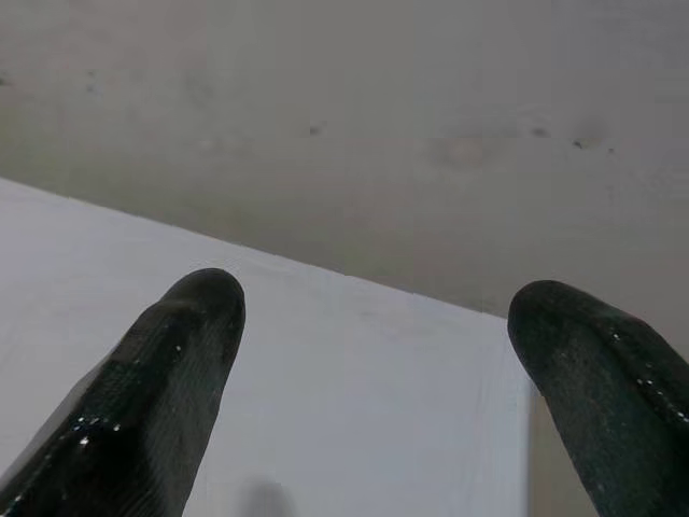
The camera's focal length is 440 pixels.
[request] How far away from the viewer does the spot at pixel (570, 392) sit? Use centimeters. Just the number.
[reply] 8.0
[request] How far away from the viewer does the spot at pixel (450, 477) sit? Use centimeters. Just the number.
[reply] 21.6
[request] How far away from the viewer does the spot at pixel (430, 196) sit? Use centimeters. Just the number.
[reply] 44.5
[request] How far away from the viewer does the spot at pixel (377, 462) sit? Use centimeters. Just the number.
[reply] 22.2
[request] How far away from the viewer does the spot at pixel (393, 386) sit? Use centimeters. Just the number.
[reply] 27.7
[request] How far away from the viewer does the spot at pixel (616, 368) sit? Use centimeters. Just the number.
[reply] 6.8
[request] The spot at pixel (425, 172) — depth? Use centimeters. Just the number.
[reply] 43.9
[request] For the log: distance between the spot at pixel (393, 386) and the spot at pixel (377, 462)? Use centimeters. Just the number.
[reply] 6.1
